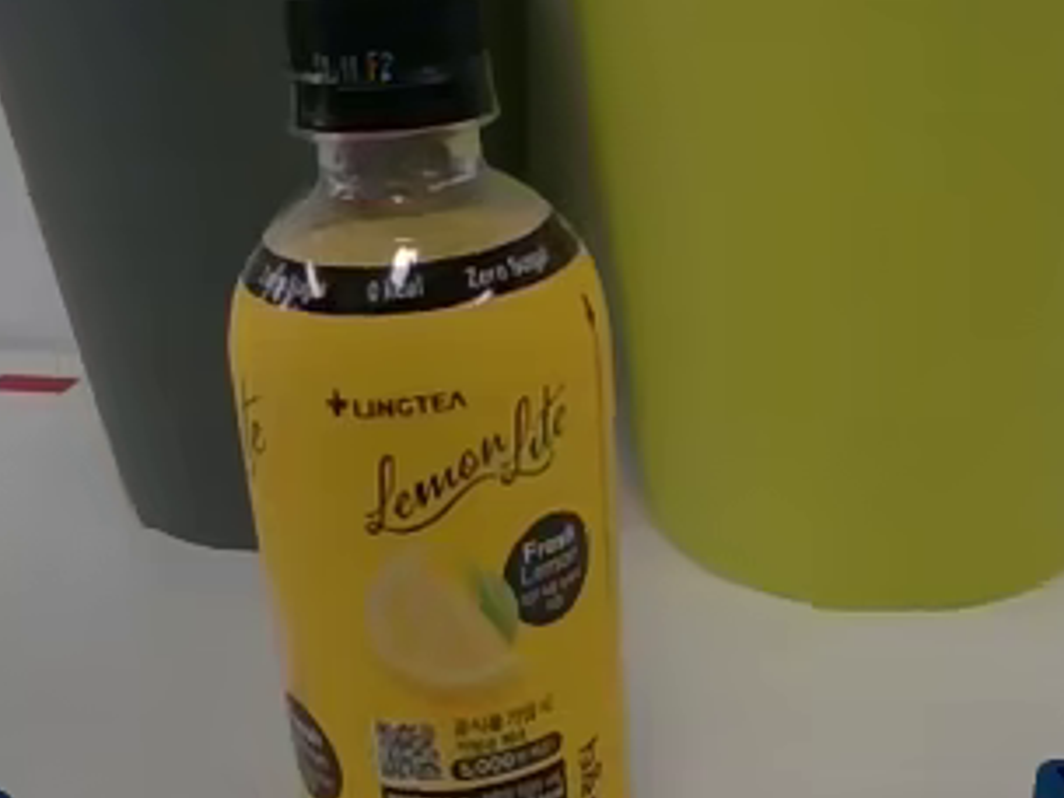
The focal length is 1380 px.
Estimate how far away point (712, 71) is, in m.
0.359
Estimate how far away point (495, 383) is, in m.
0.205
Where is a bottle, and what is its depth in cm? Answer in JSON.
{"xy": [425, 390], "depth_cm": 20.3}
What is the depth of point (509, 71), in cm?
44.8
